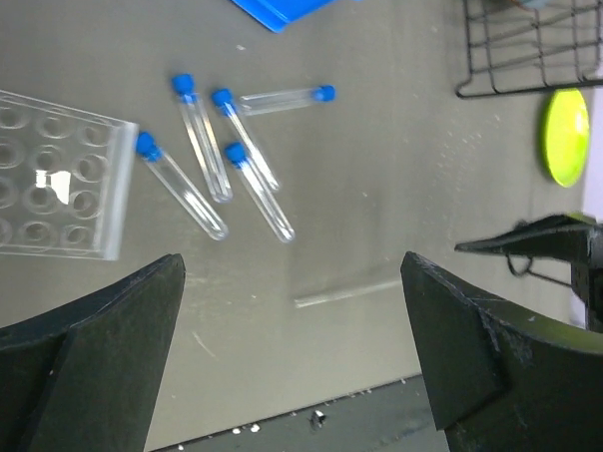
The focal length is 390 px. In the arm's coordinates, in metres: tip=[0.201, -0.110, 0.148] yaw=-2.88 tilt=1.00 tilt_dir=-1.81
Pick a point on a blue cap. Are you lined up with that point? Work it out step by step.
Blue cap: pixel (324, 93)
Where the gripper would land if lowered straight down: (171, 236)
Offset right in the image: about 0.121 m
Offset up in the image: about 0.108 m
Image right, in the arm's axes = (cos(yaw), sin(yaw)) = (cos(-2.88), sin(-2.88)) = (-0.966, -0.259)
Image up, in the arm's axes = (-sin(yaw), cos(yaw)) = (0.259, -0.966)
Move = offset right * image right + offset up * image up = 0.121 * (-0.966, -0.259) + 0.108 * (0.259, -0.966) = (-0.089, -0.136) m
Target = tip + move = (0.201, -0.110) + (-0.089, -0.136) = (0.112, -0.246) m
Length of the move = sqrt((-0.089)^2 + (-0.136)^2) = 0.163 m
Lined up (within 0.02 m)? 0.163 >= 0.02, so no
